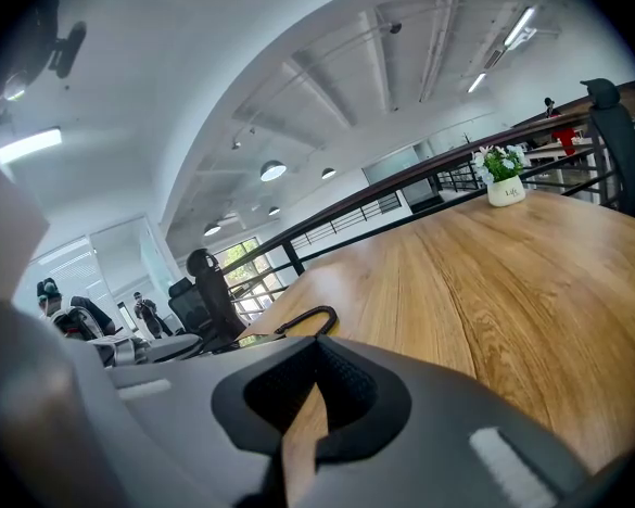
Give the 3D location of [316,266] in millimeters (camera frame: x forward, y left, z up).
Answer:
(749, 5, -57)

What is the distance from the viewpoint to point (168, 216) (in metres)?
1.90

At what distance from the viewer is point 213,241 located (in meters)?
4.37

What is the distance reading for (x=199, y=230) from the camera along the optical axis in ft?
13.49

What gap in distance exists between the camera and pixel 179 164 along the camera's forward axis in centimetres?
127.5

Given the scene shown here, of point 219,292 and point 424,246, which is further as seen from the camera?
point 219,292

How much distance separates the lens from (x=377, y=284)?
1.192 ft

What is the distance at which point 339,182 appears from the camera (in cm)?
479.2

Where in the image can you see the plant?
(504,175)

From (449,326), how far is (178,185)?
7.795 ft

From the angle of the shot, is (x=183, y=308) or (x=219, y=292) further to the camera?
(x=183, y=308)

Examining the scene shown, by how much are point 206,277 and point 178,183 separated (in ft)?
4.60

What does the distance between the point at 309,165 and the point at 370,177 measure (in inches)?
75.13

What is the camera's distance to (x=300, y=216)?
18.382 feet

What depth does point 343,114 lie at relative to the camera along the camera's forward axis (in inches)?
136.15

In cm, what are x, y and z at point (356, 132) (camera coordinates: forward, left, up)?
(402.9, -111.3, 346.0)

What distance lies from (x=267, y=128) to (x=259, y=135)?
212 millimetres

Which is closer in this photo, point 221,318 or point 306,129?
point 221,318

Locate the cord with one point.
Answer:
(331,316)
